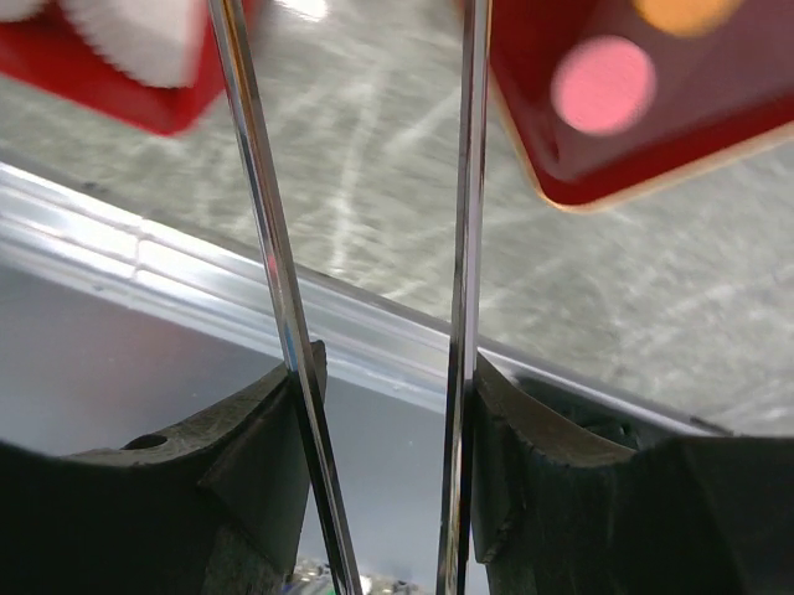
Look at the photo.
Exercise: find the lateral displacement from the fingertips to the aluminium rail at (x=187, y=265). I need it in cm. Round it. left by 15 centimetres
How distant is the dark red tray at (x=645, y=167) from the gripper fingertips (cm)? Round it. 19 centimetres
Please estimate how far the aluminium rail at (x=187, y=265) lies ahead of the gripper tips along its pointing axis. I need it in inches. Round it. 6 inches
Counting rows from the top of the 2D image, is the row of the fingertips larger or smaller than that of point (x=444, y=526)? smaller
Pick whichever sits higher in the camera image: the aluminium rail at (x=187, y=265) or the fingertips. the aluminium rail at (x=187, y=265)
